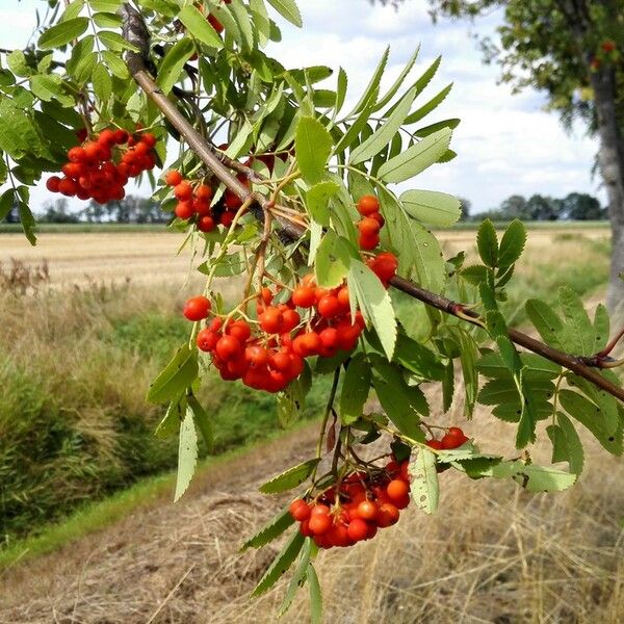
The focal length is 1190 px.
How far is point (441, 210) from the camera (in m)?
0.581
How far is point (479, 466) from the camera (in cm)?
56.5
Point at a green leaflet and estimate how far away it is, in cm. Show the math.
Pixel: (373, 304)
Endpoints: (353, 259), (391, 358)
Size in the image = sqrt((391 - 353)**2 + (358 - 259)**2) = 106 px
Physical size ~ 4.3 cm
Depth = focal length * physical size / size in the image = 1190 * 4.3 / 106 = 48.3 cm
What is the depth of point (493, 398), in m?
0.632
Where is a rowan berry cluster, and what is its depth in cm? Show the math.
Pixel: (279, 334)
Endpoints: (200, 348), (362, 317)
Size in the image = sqrt((362 - 200)**2 + (348 - 317)**2) = 165 px
Physical size ~ 7.5 cm
Depth = focal length * physical size / size in the image = 1190 * 7.5 / 165 = 54.1 cm
